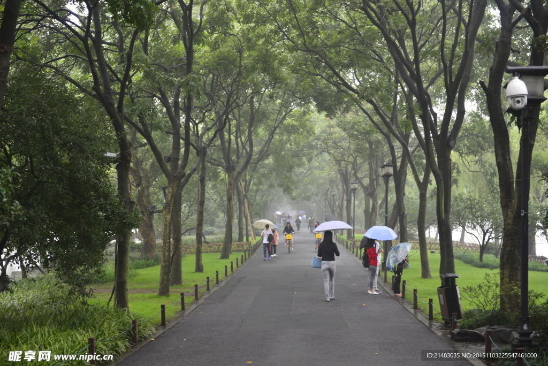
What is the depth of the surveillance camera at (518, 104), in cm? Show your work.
Edges: (507, 100), (527, 100)
Real size ~ 27.9 cm
Size in pixels = 527 - 507 = 20 px
Focal length ~ 540 px
Depth = focal length * real size / size in pixels = 540 * 27.9 / 20 = 753.3 cm
